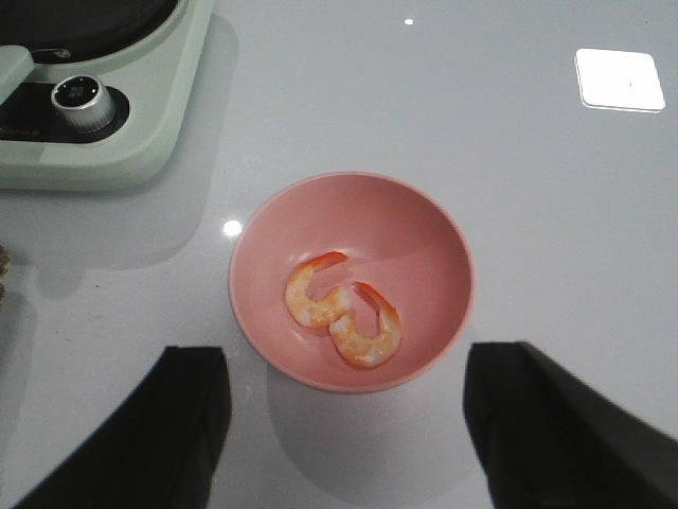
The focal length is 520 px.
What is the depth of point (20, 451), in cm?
29.7
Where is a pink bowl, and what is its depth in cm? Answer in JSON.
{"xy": [406, 248], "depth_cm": 33.4}
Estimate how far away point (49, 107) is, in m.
0.344
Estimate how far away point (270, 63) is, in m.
0.456
